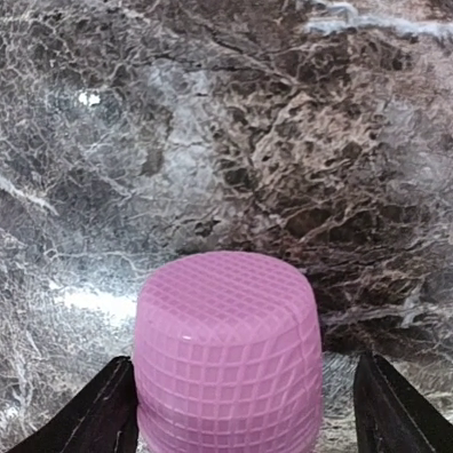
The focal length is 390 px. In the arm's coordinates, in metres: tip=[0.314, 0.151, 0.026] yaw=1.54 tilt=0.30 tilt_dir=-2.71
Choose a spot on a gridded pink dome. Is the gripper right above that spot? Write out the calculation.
Gridded pink dome: at (227, 358)
Spot straight below the gripper: (247, 378)
Offset right in the image ≈ 0.000 m
Offset up in the image ≈ 0.025 m
Image right, in the arm's axes = (cos(yaw), sin(yaw)) = (cos(1.54), sin(1.54)) = (0.031, 1.000)
Image up, in the arm's axes = (-sin(yaw), cos(yaw)) = (-1.000, 0.031)
Move = offset right × image right + offset up × image up = 0.000 × (0.031, 1.000) + 0.025 × (-1.000, 0.031) = (-0.025, 0.001) m
Goal = tip + move = (0.314, 0.151) + (-0.025, 0.001) = (0.289, 0.152) m
Distance to move = √((-0.025)² + 0.001²) = 0.025 m
Lined up (within 0.02 m)? 0.025 ≥ 0.02, so no
